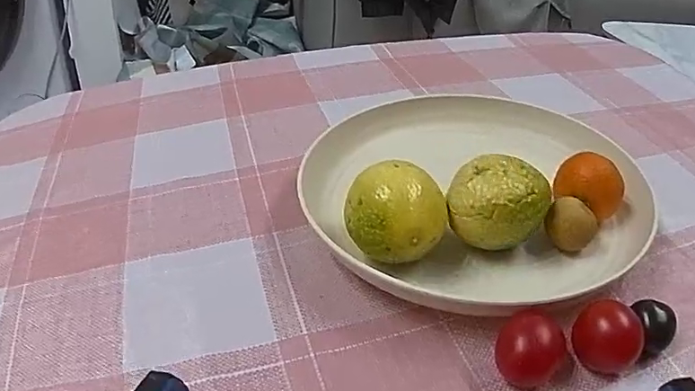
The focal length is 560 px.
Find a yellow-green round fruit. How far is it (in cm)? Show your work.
Position in the image: (391, 203)
Opposite edges: (395, 160), (395, 263)
Size in the image = 263 − 160 = 103 px
Actual size ≈ 4.7 cm
Distance from the camera = focal length × actual size ÷ size in the image = 560 × 4.7 ÷ 103 = 25.6 cm
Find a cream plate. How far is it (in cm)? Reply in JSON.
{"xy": [436, 134], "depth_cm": 36.4}
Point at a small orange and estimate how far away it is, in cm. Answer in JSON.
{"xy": [592, 179], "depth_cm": 28.4}
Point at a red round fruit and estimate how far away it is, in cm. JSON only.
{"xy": [606, 337], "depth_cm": 21.2}
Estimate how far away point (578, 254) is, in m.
0.282
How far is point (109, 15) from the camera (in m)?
1.113
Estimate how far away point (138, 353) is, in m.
0.219
